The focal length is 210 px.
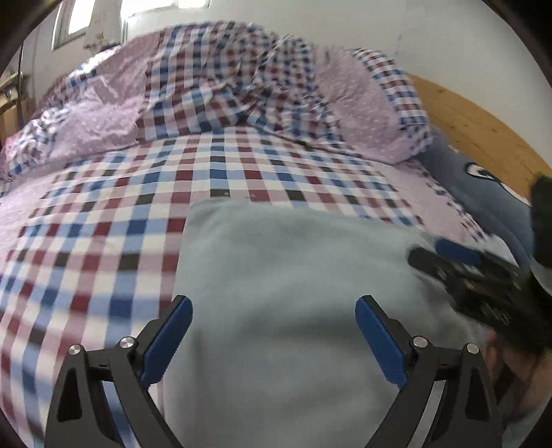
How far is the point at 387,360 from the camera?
0.230ft

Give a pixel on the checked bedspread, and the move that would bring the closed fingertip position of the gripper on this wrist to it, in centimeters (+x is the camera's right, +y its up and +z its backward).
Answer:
(137, 206), offset (-16.6, 7.5, -9.3)

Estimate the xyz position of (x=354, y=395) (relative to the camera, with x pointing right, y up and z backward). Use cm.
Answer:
(5.1, -9.7, -9.8)

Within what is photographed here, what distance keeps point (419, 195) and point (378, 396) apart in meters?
0.47

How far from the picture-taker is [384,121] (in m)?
0.51

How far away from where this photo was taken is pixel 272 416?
9.1 centimetres

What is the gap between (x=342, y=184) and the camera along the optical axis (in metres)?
0.35

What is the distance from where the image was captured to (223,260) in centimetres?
15.3

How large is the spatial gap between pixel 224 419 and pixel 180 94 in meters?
0.58

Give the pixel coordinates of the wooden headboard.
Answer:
[483, 137]

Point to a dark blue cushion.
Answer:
(483, 192)

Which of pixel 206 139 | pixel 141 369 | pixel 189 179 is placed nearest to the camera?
pixel 141 369

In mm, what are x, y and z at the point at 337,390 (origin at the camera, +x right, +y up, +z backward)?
(40, -91, -100)

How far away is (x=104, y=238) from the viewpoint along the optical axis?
0.606 ft

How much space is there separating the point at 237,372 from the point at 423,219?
40.8cm

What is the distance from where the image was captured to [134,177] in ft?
0.86

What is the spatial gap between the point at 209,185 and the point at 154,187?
7.8cm

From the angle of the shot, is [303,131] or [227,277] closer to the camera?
[227,277]

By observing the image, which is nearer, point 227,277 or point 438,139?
point 227,277

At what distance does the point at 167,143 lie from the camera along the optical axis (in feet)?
1.17
